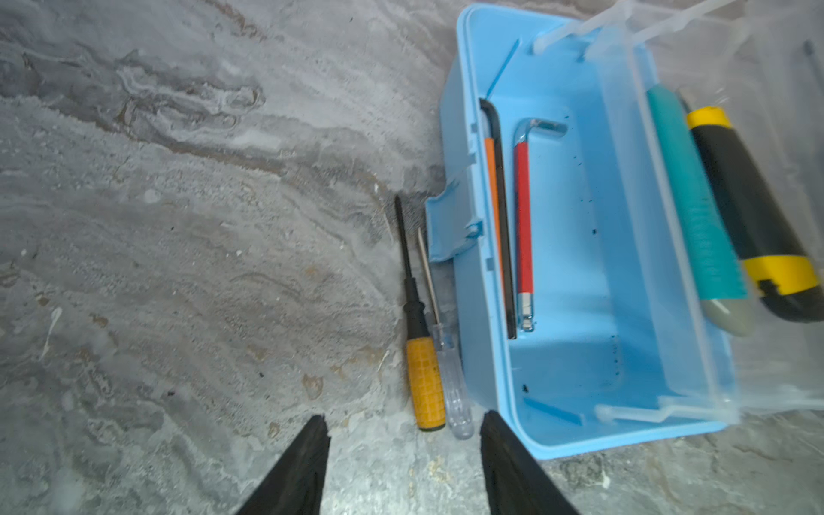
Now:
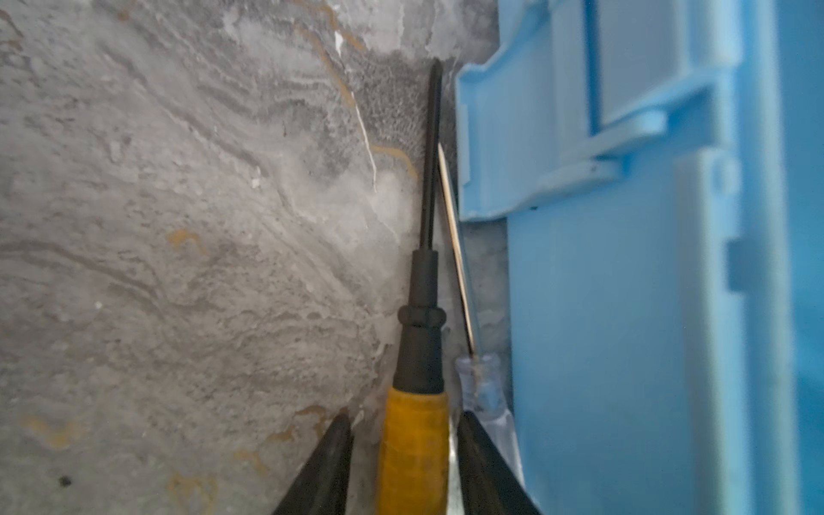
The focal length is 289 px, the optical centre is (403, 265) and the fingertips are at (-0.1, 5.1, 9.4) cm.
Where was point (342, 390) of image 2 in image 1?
[379, 340]
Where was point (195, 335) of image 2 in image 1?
[316, 312]
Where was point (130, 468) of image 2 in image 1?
[287, 371]
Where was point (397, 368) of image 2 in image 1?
[406, 329]
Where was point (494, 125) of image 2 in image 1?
[441, 221]
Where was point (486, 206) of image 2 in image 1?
[440, 255]
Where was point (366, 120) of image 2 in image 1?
[388, 219]
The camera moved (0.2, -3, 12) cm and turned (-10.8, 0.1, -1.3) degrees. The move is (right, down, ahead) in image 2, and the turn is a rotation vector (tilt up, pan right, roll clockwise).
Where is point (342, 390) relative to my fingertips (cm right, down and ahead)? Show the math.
In image 1: (379, 340)
Lens distortion: small
With the camera's turn undone = (379, 340) rotated by (10.8, -0.1, 1.3) degrees = (378, 283)
Parallax in y = 283 - 390 = -107 px
Pixels from centre = 283 - 265 = 18 px
Depth = (focal length · move down - pixels from centre · move ahead) / parallax = (289 · (-3) - 18 · 12) / (-107) = (-867 - 216) / (-107) = -1083 / (-107) = 10.1 cm
Right of the camera ≈ -2.1 cm
Down from the camera ≈ 4.1 cm
From the fingertips = (right, down, depth) - fingertips = (-2.1, 4.1, 10.1) - (-0.1, 5.1, 9.4) = (-2.0, -1.0, 0.7) cm
Is that point where the fingertips would close? maybe
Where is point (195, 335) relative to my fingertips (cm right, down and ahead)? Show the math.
In image 1: (316, 312)
Lens distortion: small
With the camera's turn undone = (316, 312) rotated by (10.8, -0.1, 1.3) degrees = (316, 255)
Parallax in x = 316 - 195 = 121 px
Pixels from centre = 316 - 403 = -87 px
Depth = (focal length · move right - pixels from centre · move ahead) / parallax = (289 · 0.2 - (-87) · 12) / 121 = (57.8 - (-1044)) / 121 = 1101.8 / 121 = 9.1 cm
Right of the camera ≈ -6.5 cm
Down from the camera ≈ 2.0 cm
From the fingertips = (right, down, depth) - fingertips = (-6.5, 2.0, 9.1) - (-0.1, 5.1, 9.4) = (-6.4, -3.1, -0.3) cm
Is that point where the fingertips would close? no
